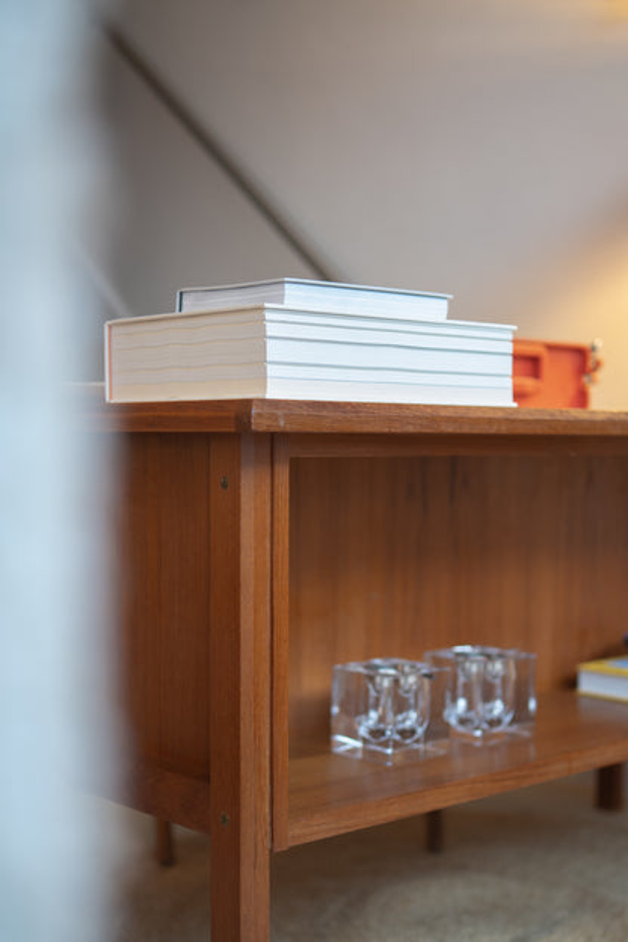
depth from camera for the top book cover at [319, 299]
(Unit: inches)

Its depth is about 56.9 in.

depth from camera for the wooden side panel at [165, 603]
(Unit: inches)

Its depth is about 59.2 in.

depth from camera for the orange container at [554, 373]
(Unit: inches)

Its depth is about 78.1 in.

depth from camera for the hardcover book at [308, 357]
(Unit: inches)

Its depth is about 55.9 in.

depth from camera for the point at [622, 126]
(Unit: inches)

Its depth is about 88.7 in.

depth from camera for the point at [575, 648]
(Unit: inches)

Its depth is about 86.2 in.

